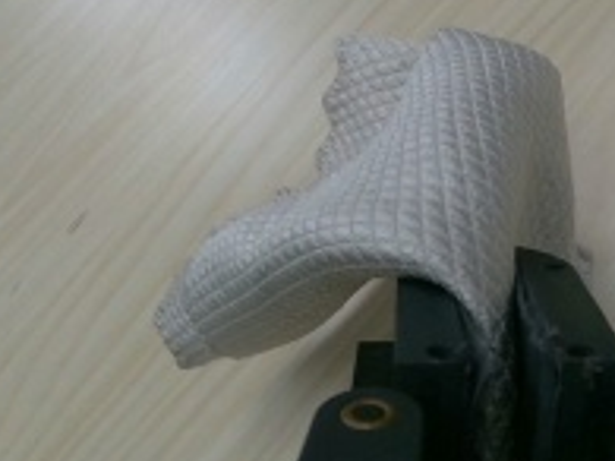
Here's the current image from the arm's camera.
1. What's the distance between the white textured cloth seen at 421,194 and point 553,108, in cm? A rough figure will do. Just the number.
5
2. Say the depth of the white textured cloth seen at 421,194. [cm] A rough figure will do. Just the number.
9
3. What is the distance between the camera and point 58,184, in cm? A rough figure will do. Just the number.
28
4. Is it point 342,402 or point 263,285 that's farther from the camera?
point 263,285
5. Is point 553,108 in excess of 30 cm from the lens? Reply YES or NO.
NO
